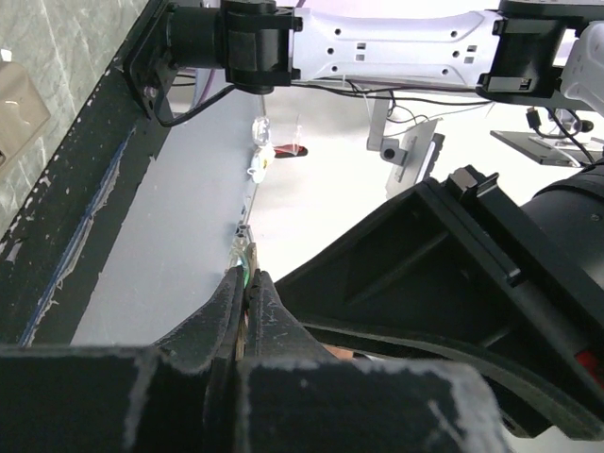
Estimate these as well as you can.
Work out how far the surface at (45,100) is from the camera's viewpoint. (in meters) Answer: 0.283 meters
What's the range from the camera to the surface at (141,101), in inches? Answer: 15.7 inches
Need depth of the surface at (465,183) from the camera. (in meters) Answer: 0.156 meters
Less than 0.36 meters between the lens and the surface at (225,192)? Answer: No
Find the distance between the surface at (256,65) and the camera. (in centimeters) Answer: 40.5 centimeters
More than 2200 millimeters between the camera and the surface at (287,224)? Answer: No
